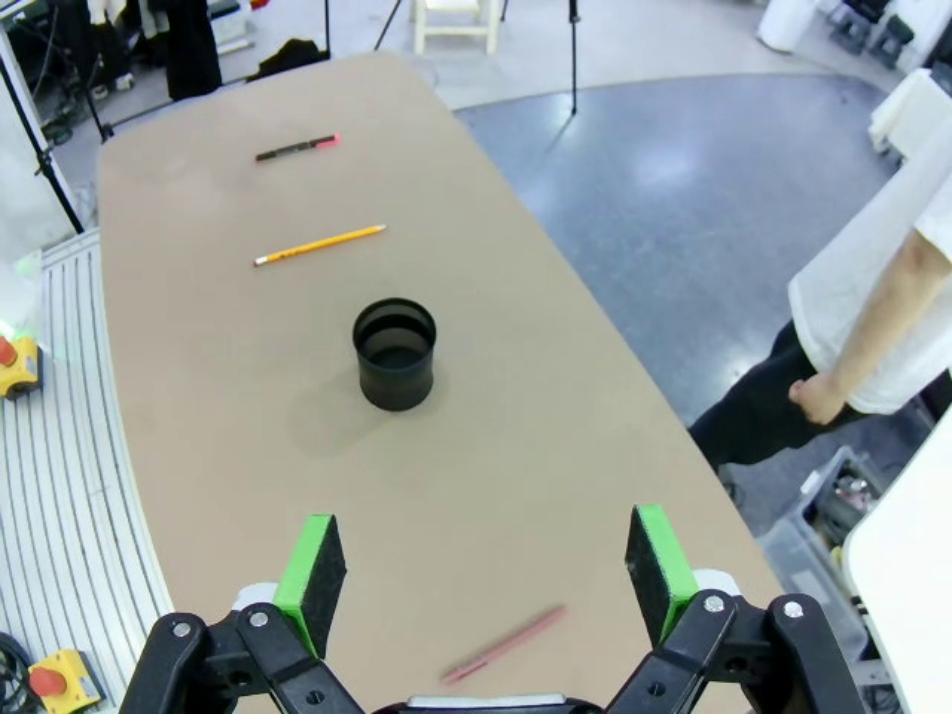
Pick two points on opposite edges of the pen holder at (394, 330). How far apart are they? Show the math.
Real size ≈ 12.2 cm
Edges: (394, 298), (394, 411)
Size in the image = 411 - 298 = 113 px
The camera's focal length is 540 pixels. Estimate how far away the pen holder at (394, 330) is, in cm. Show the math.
Distance from the camera = focal length * real size / size in the image = 540 * 12.2 / 113 = 58.3 cm
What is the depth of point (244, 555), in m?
0.494
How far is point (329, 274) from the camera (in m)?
0.663
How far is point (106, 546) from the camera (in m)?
0.587
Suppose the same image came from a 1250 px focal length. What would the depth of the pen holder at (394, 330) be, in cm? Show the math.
Distance from the camera = focal length * real size / size in the image = 1250 * 12.2 / 113 = 135.0 cm
